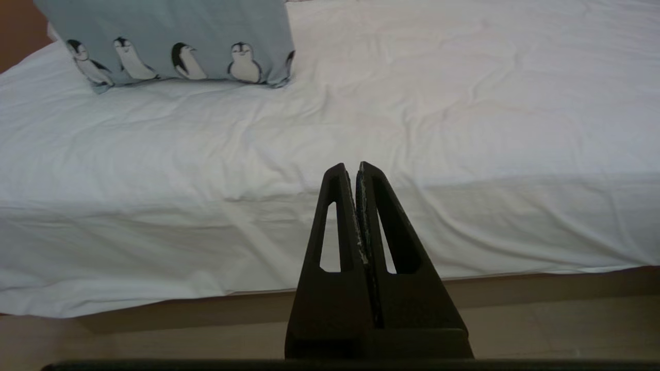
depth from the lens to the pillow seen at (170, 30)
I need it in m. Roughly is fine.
0.62 m or so.
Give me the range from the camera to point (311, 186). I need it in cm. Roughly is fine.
It's about 53 cm away.
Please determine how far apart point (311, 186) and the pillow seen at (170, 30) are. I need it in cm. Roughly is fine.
That's roughly 40 cm.
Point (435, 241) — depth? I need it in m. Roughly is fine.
0.59 m or so.
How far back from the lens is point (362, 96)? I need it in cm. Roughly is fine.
Around 68 cm.
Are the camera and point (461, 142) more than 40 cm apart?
yes
